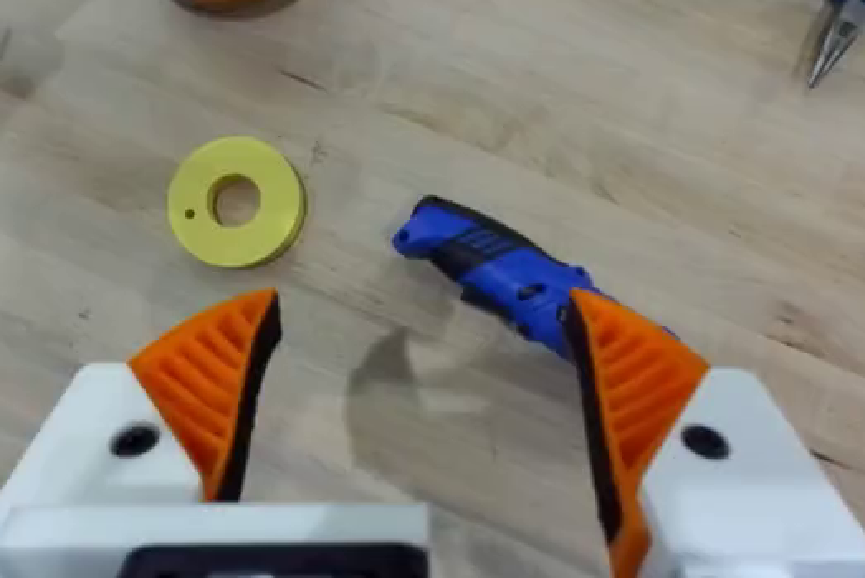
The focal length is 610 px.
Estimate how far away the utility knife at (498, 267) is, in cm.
38.2
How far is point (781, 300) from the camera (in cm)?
39.6
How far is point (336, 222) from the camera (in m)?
0.414
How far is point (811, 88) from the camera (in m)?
0.415
